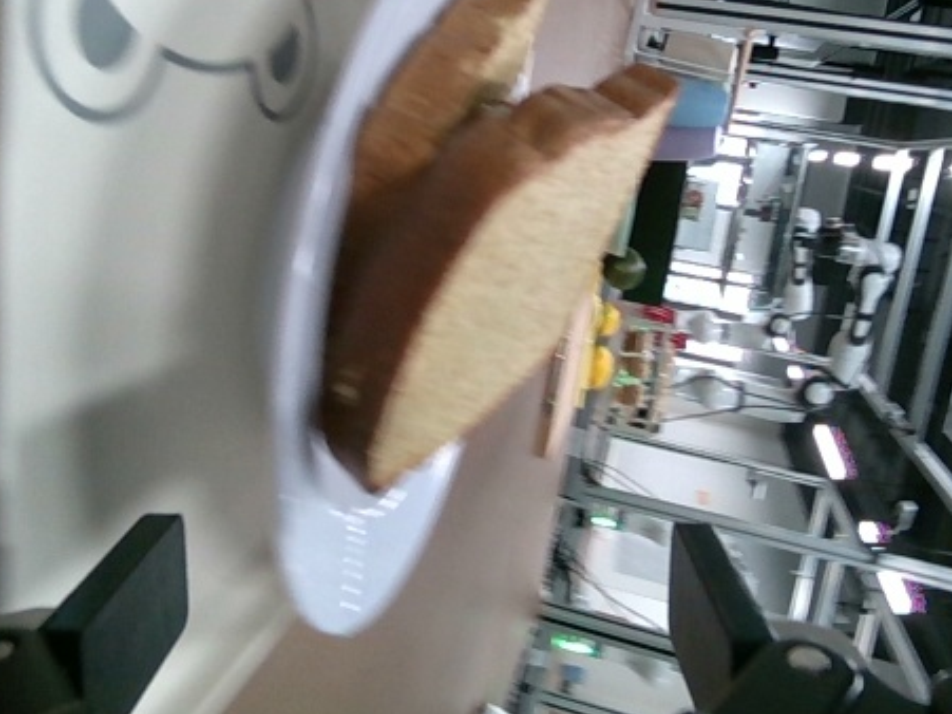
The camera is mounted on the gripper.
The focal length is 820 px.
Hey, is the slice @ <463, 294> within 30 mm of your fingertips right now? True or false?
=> False
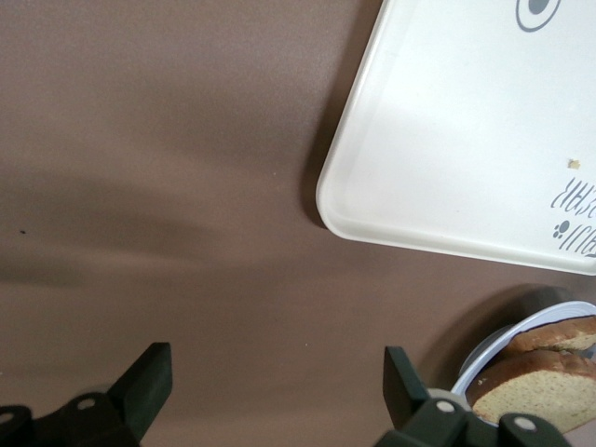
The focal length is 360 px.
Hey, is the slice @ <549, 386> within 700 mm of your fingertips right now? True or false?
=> True
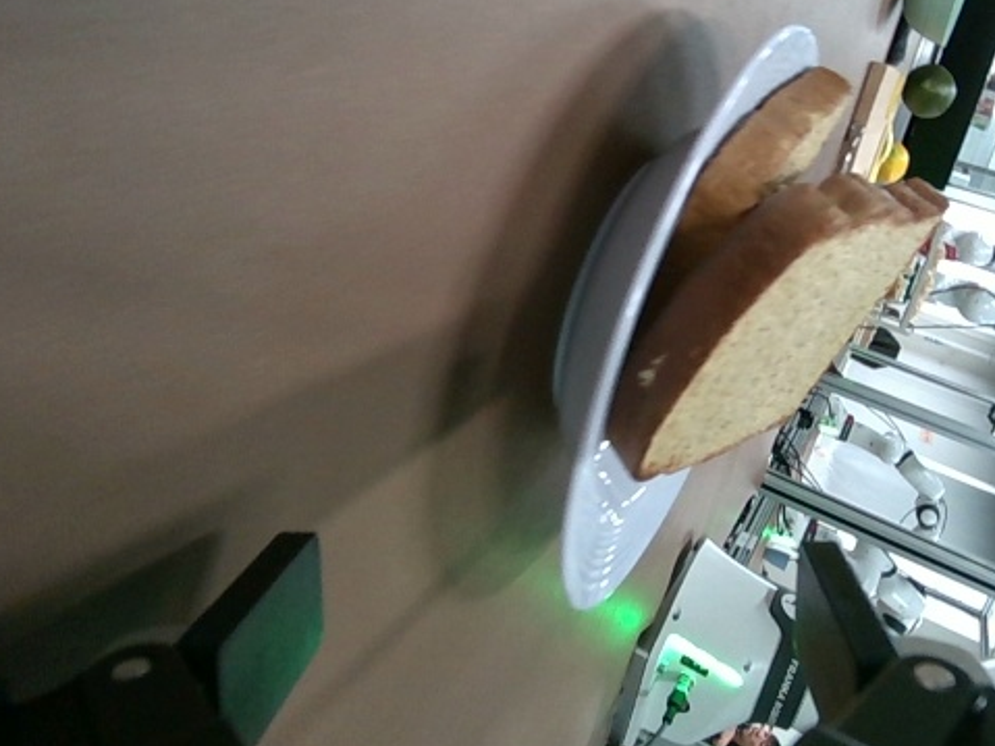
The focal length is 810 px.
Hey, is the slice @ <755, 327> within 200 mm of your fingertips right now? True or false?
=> True
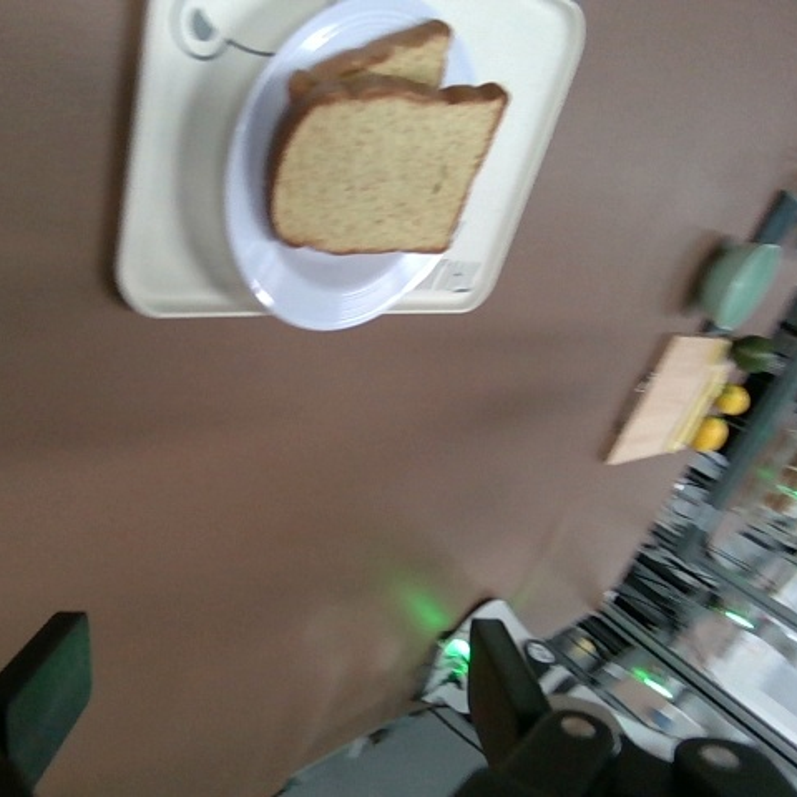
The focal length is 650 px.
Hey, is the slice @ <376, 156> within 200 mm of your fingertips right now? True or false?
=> False
